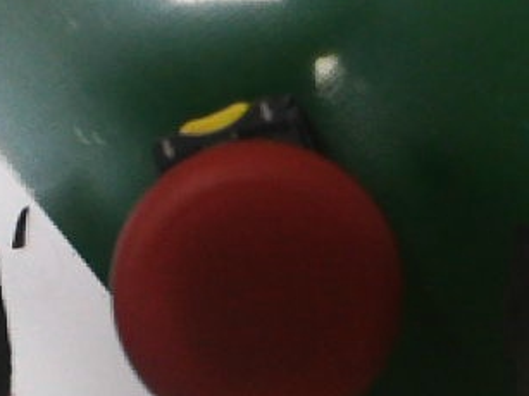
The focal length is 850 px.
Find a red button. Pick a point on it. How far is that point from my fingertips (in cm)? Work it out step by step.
Where the fingertips would meet: pixel (271, 305), depth ≈ 11.7 cm
Red button: pixel (257, 272), depth ≈ 12.0 cm
Forward = object depth - fingertip depth = 12.0 - 11.7 = 0.3 cm
Right of the fingertips ≈ -0.2 cm
Down from the fingertips ≈ -0.4 cm
Total distance = √(forward² + right² + down²) = √(0.3² + (-0.2)² + (-0.4)²) = 0.5 cm
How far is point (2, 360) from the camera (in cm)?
11.0
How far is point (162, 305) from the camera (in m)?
0.12
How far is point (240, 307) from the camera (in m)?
0.12
